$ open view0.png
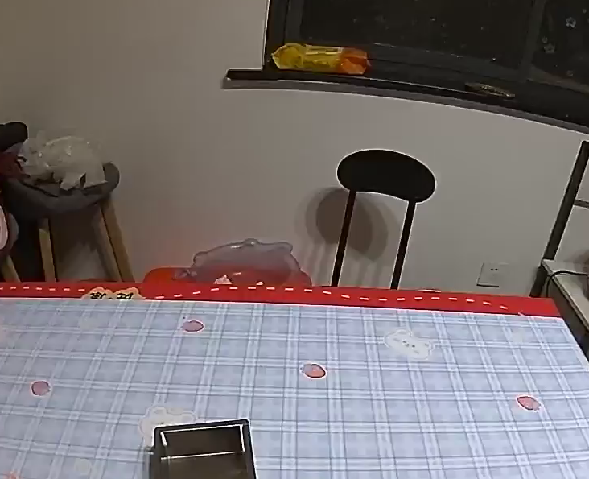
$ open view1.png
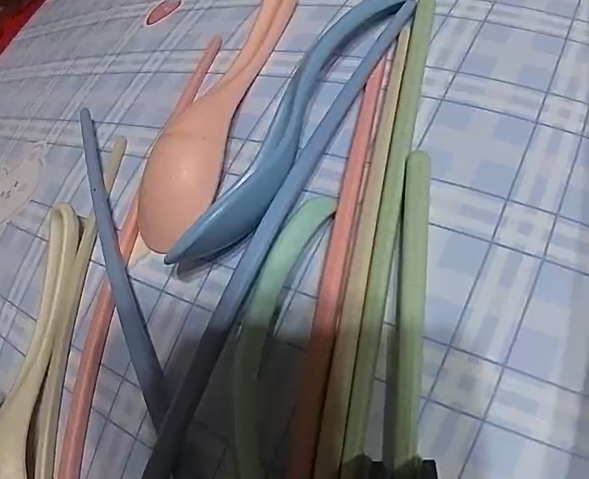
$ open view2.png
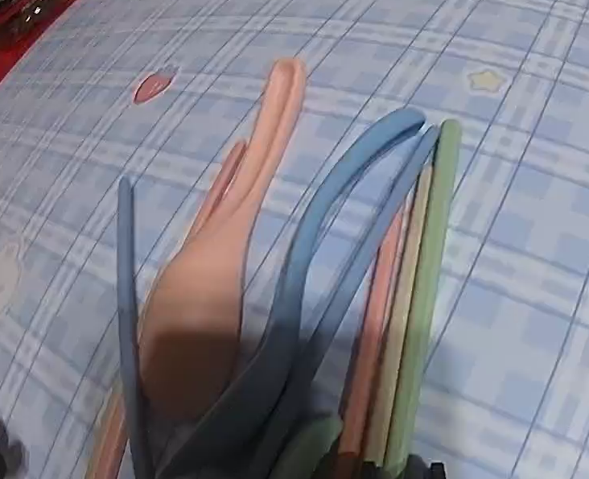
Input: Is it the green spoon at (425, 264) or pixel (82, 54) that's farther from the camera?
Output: Pixel (82, 54)
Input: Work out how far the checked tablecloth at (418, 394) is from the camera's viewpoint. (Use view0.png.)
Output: 556 mm
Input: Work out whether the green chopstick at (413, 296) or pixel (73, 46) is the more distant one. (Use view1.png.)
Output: Pixel (73, 46)
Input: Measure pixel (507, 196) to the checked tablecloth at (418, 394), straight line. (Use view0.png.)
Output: 1063 mm
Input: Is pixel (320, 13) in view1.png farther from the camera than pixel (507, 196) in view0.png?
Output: No
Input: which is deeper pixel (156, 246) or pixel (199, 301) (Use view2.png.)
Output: Pixel (156, 246)
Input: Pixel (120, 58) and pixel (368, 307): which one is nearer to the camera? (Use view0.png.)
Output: Pixel (368, 307)
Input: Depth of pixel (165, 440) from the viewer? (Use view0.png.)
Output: 454 mm
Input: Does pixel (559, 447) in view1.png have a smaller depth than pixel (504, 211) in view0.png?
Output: Yes
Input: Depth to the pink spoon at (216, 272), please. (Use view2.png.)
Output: 160 mm
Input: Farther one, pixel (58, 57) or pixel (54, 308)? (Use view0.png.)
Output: Pixel (58, 57)
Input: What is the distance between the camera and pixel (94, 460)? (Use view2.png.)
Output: 160 mm
